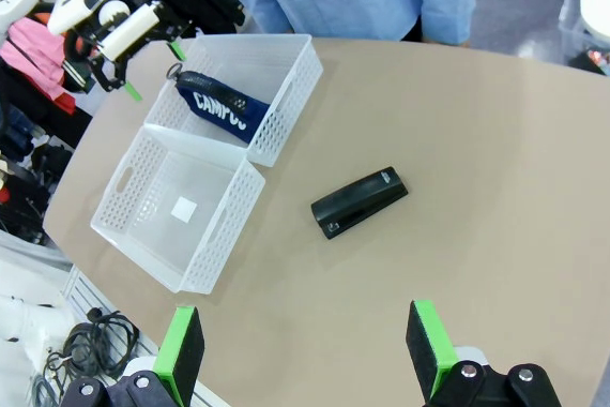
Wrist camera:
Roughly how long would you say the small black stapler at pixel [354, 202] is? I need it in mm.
111
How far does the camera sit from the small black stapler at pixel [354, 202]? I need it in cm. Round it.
46
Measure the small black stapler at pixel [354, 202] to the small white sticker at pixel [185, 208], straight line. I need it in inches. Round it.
13
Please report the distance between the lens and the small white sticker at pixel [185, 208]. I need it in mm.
646
